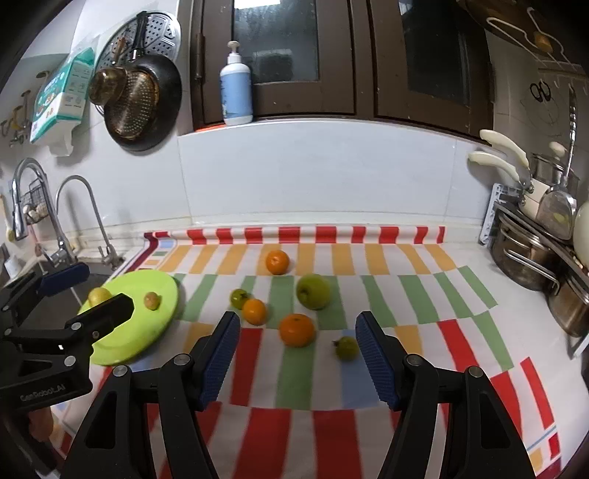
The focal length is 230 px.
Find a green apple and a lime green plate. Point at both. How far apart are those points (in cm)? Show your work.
Green apple: at (313, 292), depth ≈ 29.0 cm
Lime green plate: at (129, 338), depth ≈ 24.6 cm
Difference in the image plane ≈ 27.4 cm
Depth difference = 29.0 − 24.6 = 4.4 cm
Total distance = √(difference in the image plane² + depth difference²) = √(27.4² + 4.4²) = 27.8 cm
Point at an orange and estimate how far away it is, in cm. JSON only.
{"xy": [297, 330], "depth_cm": 24.6}
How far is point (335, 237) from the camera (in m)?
0.46
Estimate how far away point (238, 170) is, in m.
0.42
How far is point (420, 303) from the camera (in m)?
0.31
